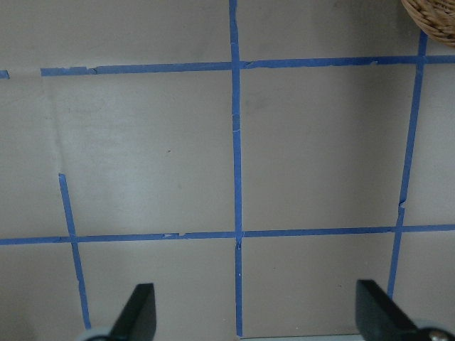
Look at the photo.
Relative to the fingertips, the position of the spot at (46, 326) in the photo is lower.
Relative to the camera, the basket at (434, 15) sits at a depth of 339 millimeters.
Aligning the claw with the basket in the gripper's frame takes 199 millimeters to the right and 196 millimeters up.
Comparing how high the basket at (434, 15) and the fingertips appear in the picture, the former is higher.
